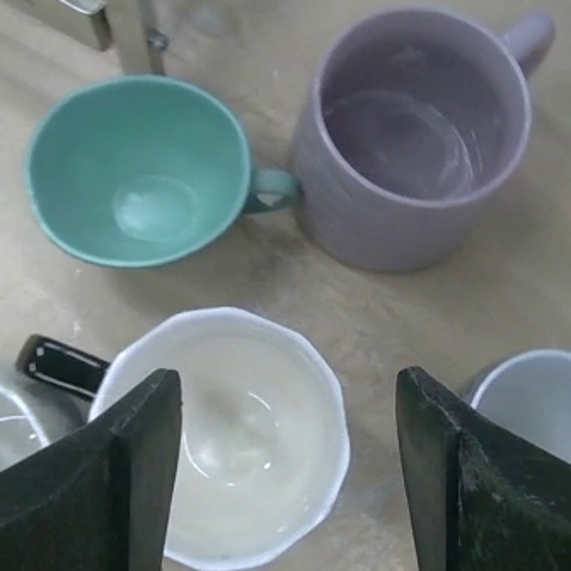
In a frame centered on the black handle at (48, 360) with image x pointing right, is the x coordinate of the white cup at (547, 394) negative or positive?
positive
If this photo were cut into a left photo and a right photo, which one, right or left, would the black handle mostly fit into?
left
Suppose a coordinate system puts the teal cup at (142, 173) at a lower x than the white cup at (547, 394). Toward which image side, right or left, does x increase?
right
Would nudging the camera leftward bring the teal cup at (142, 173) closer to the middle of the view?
yes
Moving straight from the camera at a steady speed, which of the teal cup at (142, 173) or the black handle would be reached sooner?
the black handle
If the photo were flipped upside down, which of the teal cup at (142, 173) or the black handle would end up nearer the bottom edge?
the teal cup
